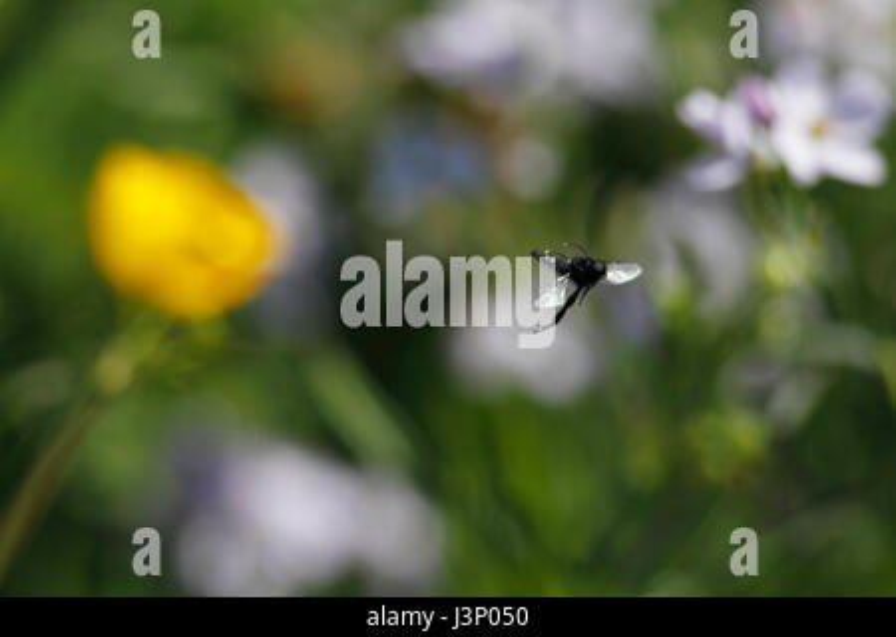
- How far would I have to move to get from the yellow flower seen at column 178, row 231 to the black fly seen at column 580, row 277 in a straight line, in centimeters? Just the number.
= 6.7
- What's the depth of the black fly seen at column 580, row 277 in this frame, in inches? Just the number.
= 10.2
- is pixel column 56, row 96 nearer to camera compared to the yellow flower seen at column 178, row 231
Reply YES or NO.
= NO
